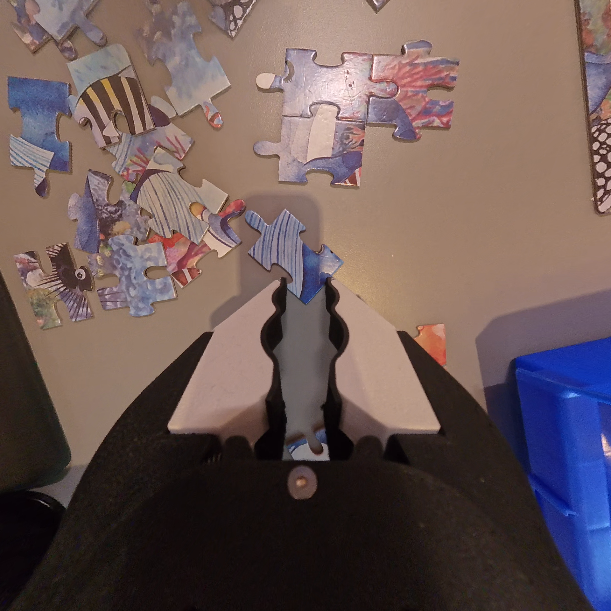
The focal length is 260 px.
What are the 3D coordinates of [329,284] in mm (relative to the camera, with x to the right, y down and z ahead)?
(12, -10, 126)

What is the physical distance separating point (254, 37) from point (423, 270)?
0.522 feet

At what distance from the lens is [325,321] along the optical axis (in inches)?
6.23

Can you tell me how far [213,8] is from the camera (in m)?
0.14

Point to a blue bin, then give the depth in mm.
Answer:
(562, 446), 114 mm

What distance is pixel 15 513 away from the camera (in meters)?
0.17

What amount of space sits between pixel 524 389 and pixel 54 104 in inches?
11.62

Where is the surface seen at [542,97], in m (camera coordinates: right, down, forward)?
(0.129, -0.114, 0.140)

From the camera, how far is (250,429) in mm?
68

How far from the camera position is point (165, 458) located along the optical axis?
0.185 feet

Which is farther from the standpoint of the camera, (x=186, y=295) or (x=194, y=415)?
(x=186, y=295)

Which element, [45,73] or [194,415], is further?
[45,73]

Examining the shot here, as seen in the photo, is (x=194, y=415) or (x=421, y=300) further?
(x=421, y=300)

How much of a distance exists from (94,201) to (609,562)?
0.32 metres

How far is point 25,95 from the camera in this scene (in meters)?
0.14

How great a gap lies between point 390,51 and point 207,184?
123 mm

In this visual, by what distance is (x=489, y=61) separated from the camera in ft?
0.45

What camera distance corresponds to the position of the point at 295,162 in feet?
0.48
